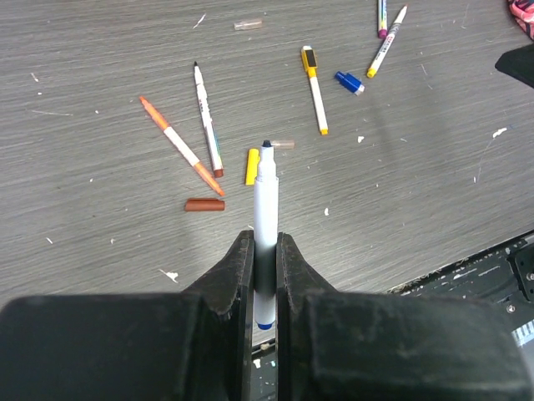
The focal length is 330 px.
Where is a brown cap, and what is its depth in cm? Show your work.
Position in the image: (204, 205)
Endpoints: (184, 205), (224, 205)
Apparent size = 224 - 184 = 40 px
Physical size ≈ 4.2 cm
Distance from the camera = focal length · physical size / apparent size = 330 · 4.2 / 40 = 34.6 cm
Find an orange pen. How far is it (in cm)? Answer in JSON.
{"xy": [179, 144], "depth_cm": 35.0}
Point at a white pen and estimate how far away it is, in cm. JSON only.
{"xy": [265, 196], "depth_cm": 12.0}
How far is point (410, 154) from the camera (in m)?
0.434
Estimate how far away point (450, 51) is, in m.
0.474
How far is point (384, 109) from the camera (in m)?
0.432
